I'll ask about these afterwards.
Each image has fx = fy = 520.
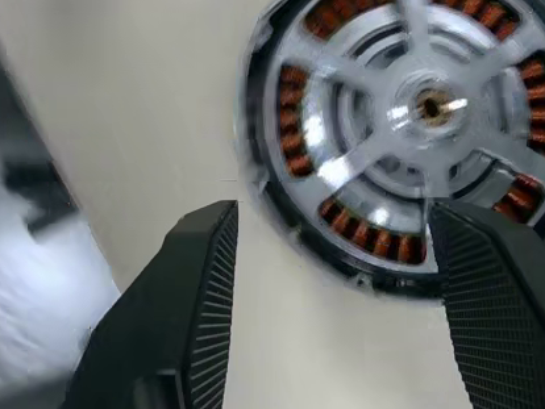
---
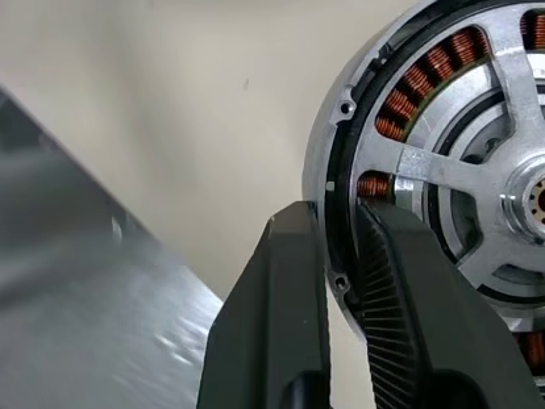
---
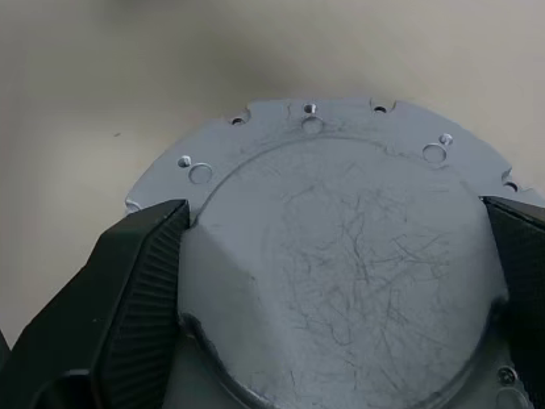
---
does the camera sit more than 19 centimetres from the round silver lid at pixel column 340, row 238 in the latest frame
nope
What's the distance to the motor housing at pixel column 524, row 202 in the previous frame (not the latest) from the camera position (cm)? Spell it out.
nine centimetres
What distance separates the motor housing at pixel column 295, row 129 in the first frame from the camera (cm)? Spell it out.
thirteen centimetres
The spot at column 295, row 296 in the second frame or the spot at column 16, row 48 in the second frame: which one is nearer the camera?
the spot at column 295, row 296 in the second frame
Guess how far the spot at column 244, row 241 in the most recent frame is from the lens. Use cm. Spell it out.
nine centimetres
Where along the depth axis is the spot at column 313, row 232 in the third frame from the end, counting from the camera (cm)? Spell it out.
thirteen centimetres
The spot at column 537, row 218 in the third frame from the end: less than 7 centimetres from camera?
nope
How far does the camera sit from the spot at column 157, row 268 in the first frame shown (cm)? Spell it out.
seven centimetres
